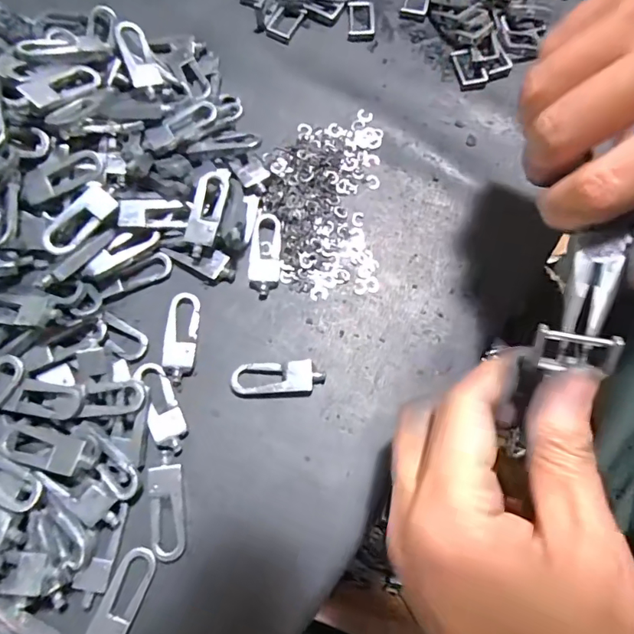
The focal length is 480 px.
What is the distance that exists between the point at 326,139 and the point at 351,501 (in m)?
0.189

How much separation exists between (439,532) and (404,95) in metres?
0.239

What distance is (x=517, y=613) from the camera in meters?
0.126

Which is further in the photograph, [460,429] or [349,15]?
[349,15]

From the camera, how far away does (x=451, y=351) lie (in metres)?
0.235

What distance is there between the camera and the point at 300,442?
22.4cm

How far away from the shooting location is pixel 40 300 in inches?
8.52

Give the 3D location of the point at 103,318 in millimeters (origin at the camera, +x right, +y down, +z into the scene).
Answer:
(-104, 1, 233)

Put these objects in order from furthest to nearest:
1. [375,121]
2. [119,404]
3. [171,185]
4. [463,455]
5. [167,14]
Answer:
1. [167,14]
2. [375,121]
3. [171,185]
4. [119,404]
5. [463,455]

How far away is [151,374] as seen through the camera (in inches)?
9.01

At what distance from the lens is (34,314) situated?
213mm

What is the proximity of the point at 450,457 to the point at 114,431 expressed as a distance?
0.485 feet

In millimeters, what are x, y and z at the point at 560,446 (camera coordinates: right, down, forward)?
(76, 40, 149)

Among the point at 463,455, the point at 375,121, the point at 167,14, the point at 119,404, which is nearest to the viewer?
the point at 463,455

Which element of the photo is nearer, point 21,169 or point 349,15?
point 21,169

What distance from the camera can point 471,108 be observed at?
10.98 inches

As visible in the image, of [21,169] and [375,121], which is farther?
[375,121]

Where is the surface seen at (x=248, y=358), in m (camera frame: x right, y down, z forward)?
(-0.033, 0.020, 0.233)

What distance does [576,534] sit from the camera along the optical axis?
13.7 cm

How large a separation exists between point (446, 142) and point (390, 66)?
6.0cm

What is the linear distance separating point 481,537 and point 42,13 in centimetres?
36.3

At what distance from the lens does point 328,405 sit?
0.228 m

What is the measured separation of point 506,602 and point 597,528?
0.035m
